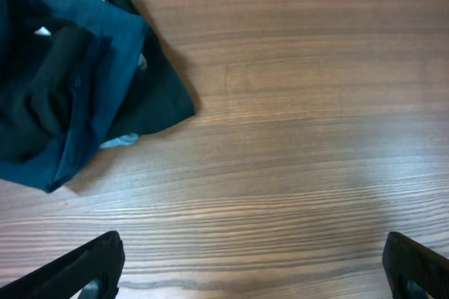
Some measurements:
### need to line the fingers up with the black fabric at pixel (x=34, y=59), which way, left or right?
Left

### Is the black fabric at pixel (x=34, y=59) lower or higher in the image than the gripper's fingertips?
Higher

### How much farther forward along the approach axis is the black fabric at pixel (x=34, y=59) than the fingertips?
About 22.3 cm

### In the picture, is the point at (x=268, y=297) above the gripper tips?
No

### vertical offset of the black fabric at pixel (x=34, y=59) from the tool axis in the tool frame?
Up: 3.4 cm

